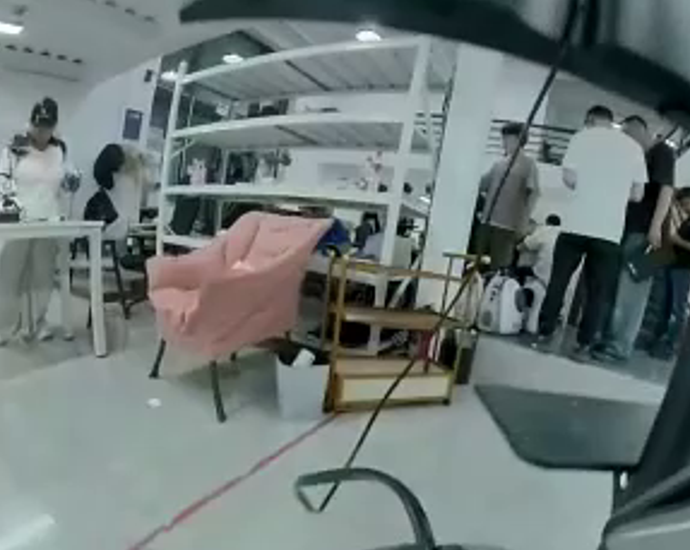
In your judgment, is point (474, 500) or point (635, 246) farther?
point (635, 246)

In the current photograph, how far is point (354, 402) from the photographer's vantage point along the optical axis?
5.380ft

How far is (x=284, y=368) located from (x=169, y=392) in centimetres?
65.4

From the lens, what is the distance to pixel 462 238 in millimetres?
2182

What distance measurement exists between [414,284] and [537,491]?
1440 mm

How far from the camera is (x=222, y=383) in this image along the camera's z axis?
1.84 metres

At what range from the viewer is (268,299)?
1654 millimetres

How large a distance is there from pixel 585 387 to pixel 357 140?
2.19m

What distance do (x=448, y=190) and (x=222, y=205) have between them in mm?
2082

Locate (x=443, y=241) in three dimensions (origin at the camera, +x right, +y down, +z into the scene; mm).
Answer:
(589, -220, 2205)

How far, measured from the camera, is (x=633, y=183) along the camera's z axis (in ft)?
5.99

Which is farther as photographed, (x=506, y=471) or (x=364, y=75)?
(x=364, y=75)

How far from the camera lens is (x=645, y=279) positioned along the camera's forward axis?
1934 mm

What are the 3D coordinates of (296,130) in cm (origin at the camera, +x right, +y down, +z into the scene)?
(-32.5, -94.0, 245.3)

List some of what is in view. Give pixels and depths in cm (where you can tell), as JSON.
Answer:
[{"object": "cable", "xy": [417, 510]}, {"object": "pink chair", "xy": [241, 279], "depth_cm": 152.4}]

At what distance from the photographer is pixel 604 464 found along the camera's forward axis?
25.5 cm

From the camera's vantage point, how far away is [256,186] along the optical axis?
237.5 centimetres

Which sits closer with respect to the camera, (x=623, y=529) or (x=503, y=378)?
(x=623, y=529)
